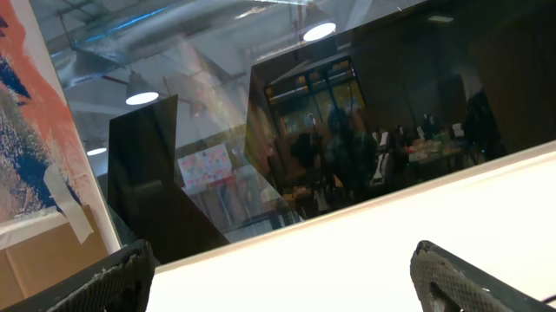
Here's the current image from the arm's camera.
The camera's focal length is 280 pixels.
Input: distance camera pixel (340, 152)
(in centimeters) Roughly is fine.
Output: 67 cm.
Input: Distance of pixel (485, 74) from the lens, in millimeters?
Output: 621 mm.
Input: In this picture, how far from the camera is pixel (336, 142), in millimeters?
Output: 666 mm.
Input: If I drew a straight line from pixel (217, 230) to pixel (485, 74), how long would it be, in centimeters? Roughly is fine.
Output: 73 cm.
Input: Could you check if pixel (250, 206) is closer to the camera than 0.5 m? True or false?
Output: False.
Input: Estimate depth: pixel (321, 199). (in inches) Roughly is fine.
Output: 27 in.
